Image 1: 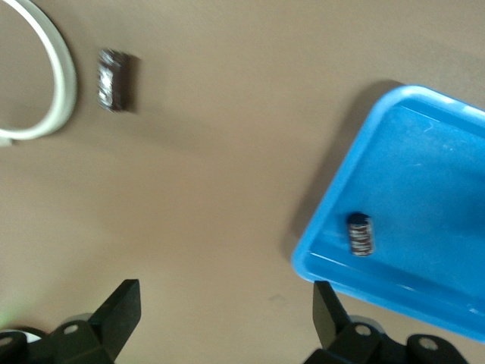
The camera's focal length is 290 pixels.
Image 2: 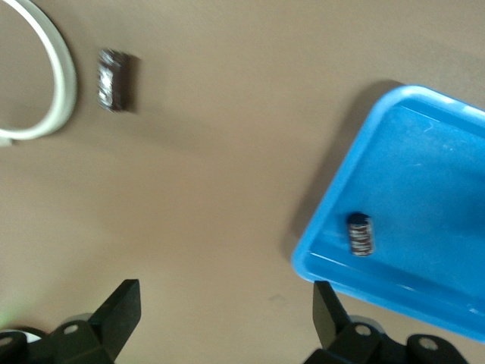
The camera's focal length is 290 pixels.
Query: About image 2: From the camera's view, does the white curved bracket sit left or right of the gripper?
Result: left
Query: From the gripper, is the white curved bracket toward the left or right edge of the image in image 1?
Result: left
